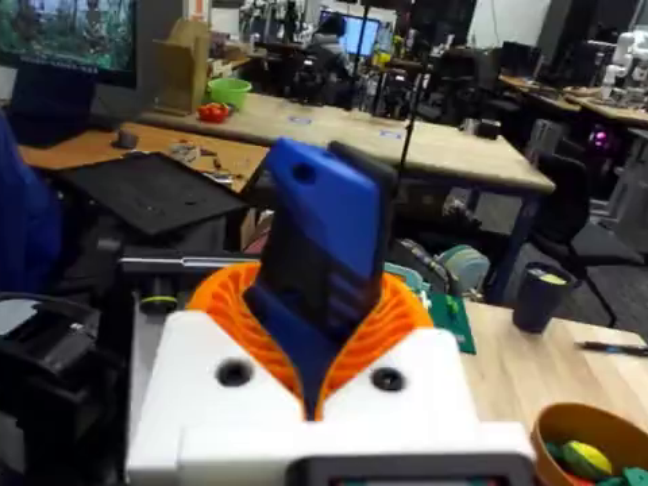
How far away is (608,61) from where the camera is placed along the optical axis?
5086 mm

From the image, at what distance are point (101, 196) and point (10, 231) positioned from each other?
0.48 metres

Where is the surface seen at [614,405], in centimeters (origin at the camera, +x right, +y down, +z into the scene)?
(41.9, 23.5, 73.9)

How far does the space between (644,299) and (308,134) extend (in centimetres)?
207.8

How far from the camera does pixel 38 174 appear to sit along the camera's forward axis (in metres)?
1.44

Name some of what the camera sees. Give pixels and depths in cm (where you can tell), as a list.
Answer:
- handle [320, 277]
- bucket [597, 446]: 54.5 cm

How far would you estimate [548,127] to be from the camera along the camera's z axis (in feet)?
14.20

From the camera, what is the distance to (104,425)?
33.5cm

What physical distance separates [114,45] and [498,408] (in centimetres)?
173.3

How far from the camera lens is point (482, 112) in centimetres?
510.2

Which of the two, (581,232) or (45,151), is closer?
(45,151)

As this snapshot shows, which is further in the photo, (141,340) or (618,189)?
(618,189)

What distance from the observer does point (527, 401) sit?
0.71m

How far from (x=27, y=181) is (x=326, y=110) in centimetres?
182.6

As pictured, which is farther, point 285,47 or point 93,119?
point 285,47

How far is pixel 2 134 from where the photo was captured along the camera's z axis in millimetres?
1252

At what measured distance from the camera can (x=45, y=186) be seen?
1425 mm

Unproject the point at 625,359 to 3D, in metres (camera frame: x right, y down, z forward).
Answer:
(0.502, 0.195, 0.852)
